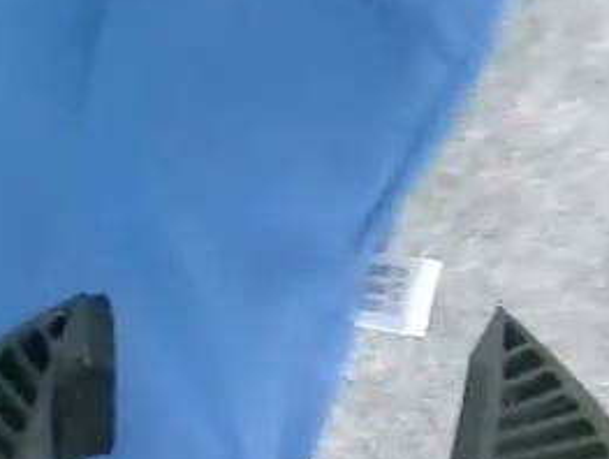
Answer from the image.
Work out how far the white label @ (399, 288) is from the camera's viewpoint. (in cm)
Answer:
It's 19.1 cm away.
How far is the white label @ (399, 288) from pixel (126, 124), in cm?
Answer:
Looks like 5.7 cm.
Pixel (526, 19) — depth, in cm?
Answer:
Roughly 26.3 cm.
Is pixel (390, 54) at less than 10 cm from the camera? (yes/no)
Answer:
no
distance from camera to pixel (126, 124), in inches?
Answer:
I'd estimate 6.8 in.
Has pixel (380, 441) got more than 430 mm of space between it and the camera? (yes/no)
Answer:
no
